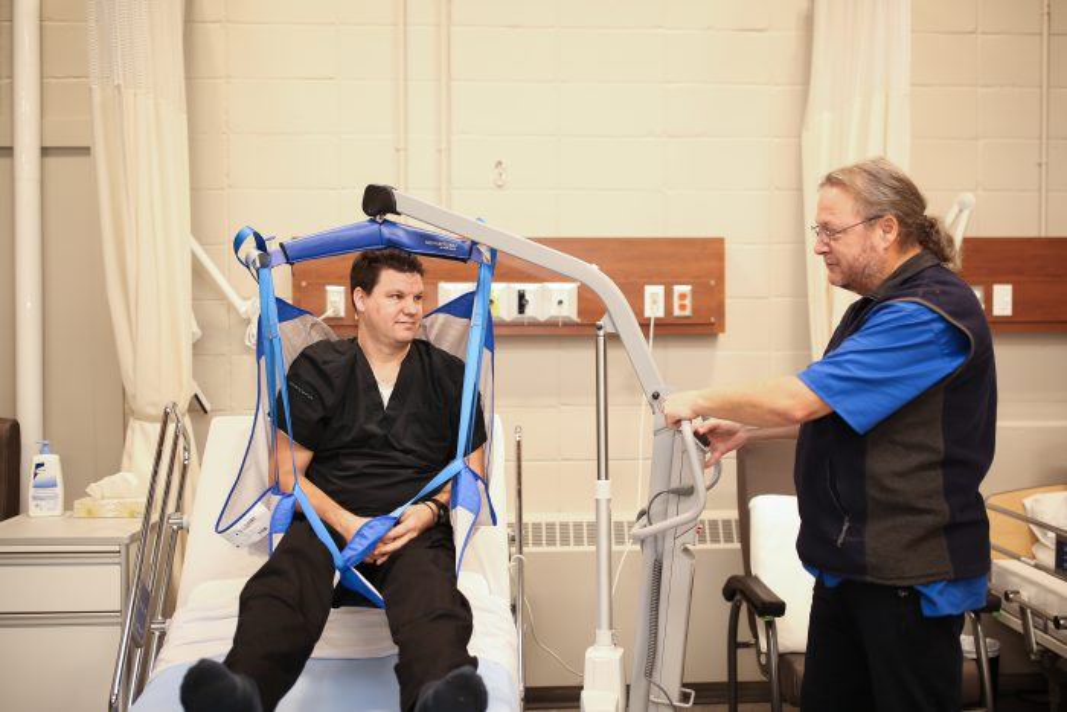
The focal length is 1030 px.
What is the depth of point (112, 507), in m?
3.061
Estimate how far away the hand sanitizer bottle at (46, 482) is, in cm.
310.0
